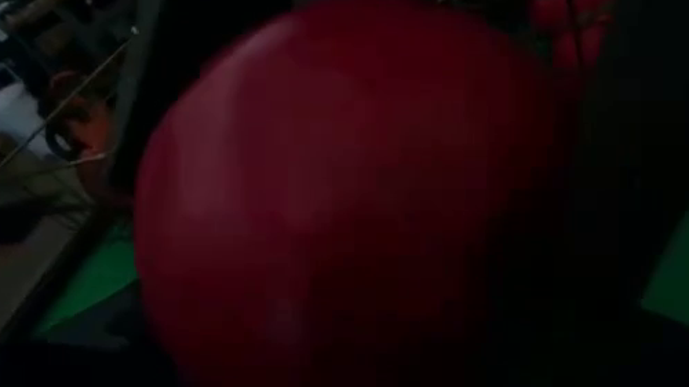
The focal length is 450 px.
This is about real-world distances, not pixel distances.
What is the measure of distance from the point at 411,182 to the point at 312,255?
1.7cm

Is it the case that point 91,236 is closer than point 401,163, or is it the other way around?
point 401,163

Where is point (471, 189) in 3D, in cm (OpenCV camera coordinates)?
(1.8, -0.1, 6.6)

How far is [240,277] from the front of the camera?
0.206 ft

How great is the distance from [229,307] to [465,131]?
1.67 inches

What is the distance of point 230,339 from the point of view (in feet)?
0.215

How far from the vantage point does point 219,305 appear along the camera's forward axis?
0.064m

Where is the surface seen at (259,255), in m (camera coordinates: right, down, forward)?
(-0.012, 0.009, 0.062)

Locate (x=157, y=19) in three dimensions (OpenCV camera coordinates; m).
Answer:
(-0.043, -0.040, 0.099)

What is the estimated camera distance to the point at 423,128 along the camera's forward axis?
0.064m

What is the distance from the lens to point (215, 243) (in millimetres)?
63

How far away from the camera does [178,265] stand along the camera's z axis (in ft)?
0.214

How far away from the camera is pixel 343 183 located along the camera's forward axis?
0.063 m

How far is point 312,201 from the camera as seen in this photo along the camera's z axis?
0.204ft

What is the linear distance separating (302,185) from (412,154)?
1.6cm

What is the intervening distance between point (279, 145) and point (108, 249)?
0.487 meters

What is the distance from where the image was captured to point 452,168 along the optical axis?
0.214 feet

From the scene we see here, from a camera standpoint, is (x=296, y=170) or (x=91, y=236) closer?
(x=296, y=170)

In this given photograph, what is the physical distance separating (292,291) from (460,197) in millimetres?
28

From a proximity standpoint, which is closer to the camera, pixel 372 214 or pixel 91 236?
pixel 372 214
